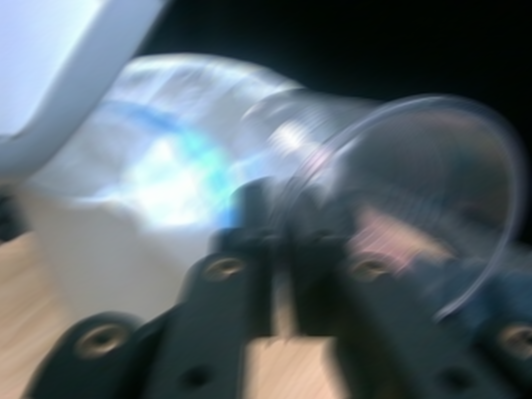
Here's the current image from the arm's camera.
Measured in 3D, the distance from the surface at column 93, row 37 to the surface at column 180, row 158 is 71mm.
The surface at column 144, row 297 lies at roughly 210mm from the camera.
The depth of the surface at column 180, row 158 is 173mm.
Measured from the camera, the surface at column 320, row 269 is 82mm away.
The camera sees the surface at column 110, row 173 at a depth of 168mm.
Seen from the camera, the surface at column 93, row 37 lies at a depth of 111mm.
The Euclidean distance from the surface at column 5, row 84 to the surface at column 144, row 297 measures 131mm.
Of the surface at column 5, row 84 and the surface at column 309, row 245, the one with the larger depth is the surface at column 5, row 84.
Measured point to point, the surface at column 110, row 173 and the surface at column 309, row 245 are 124mm apart.
